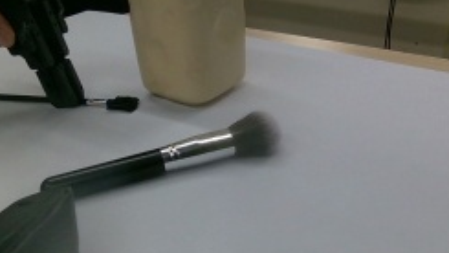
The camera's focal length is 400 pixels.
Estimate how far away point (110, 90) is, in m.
0.40
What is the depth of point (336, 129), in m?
0.31
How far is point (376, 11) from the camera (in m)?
1.43
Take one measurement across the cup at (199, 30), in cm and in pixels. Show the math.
True size ≈ 9.7 cm
Opposite edges: (133, 33), (245, 28)
Size in the image = sqrt((245 - 133)^2 + (33 - 28)^2) = 112 px
